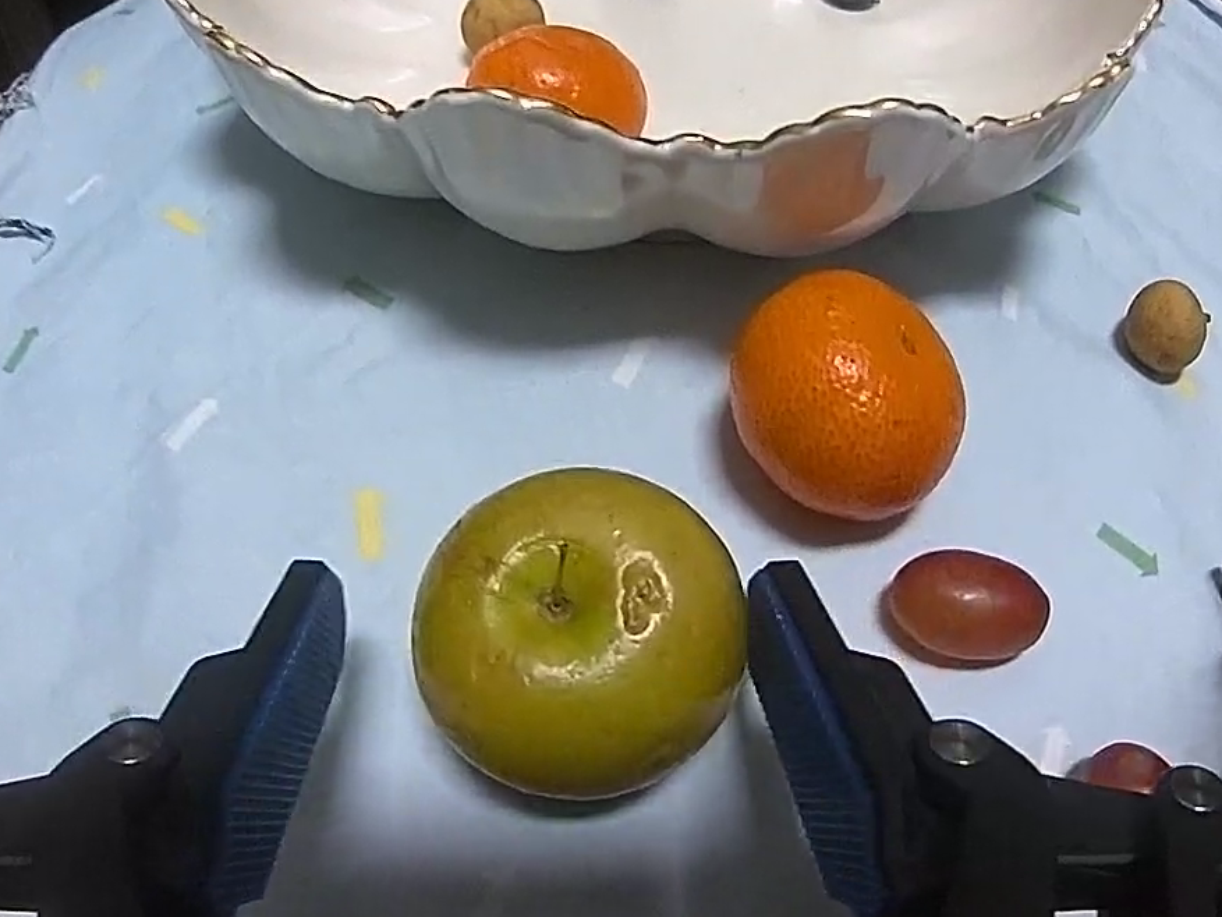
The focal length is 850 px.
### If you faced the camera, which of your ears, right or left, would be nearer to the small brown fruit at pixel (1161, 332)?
Left

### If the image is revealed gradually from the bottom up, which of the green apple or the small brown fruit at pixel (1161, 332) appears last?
The small brown fruit

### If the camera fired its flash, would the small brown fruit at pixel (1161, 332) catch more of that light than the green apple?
No

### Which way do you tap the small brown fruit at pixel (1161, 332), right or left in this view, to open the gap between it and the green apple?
Right

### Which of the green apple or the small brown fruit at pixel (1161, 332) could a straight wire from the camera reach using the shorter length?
The green apple

